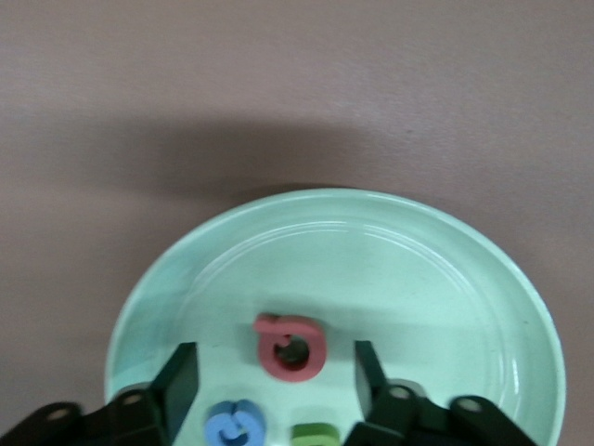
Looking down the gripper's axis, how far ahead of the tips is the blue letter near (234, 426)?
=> Around 1.0 centimeters
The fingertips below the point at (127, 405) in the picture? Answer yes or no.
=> No
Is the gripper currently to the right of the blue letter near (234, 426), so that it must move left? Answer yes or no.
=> Yes
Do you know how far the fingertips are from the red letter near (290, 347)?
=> Around 1.1 centimeters
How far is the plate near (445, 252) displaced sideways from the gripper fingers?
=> 7.4 centimeters right
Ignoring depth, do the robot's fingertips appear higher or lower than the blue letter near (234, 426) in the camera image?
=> Higher
